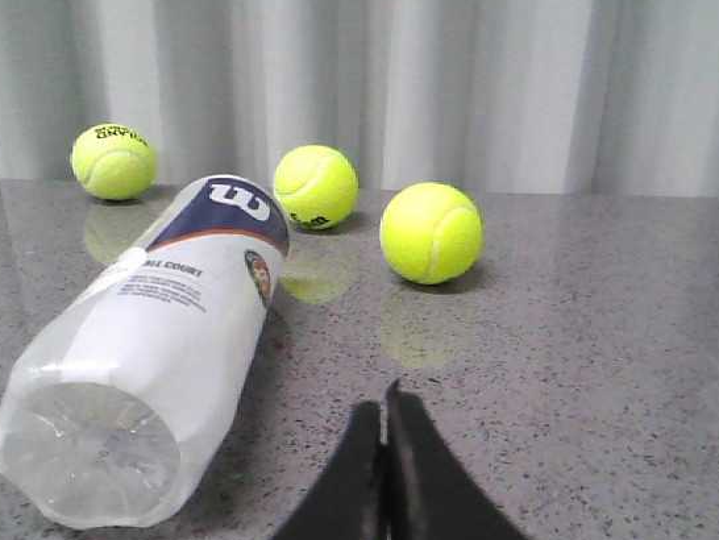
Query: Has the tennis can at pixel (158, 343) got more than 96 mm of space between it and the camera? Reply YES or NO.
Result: YES
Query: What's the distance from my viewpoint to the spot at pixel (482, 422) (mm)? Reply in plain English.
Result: 288 mm, roughly.
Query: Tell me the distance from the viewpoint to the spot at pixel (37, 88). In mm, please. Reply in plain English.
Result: Roughly 637 mm.
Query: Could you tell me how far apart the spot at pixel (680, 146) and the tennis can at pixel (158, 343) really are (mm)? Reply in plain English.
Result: Roughly 598 mm.
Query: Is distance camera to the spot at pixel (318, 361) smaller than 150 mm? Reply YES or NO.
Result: NO
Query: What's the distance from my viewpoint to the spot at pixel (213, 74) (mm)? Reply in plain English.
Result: Close to 637 mm.
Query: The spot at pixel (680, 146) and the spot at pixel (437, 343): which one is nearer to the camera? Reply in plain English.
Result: The spot at pixel (437, 343) is nearer.
